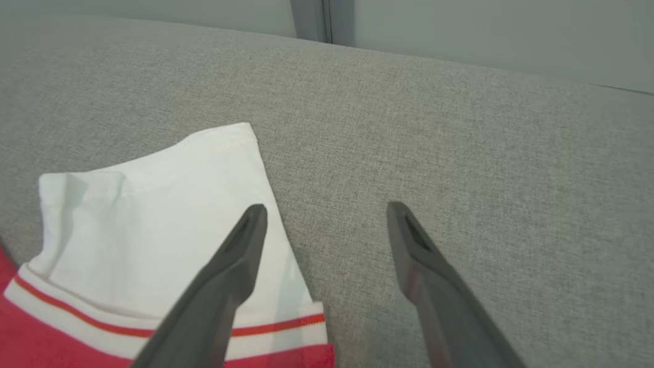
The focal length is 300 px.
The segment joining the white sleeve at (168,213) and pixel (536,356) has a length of 19.3 cm.
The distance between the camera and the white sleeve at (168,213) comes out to 16.3 cm.
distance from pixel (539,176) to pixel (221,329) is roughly 18.2 cm
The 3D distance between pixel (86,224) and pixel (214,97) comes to 10.9 cm.
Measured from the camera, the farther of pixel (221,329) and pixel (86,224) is pixel (86,224).
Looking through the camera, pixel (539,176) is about 17.3 cm away.
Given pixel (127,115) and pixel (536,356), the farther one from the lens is pixel (127,115).
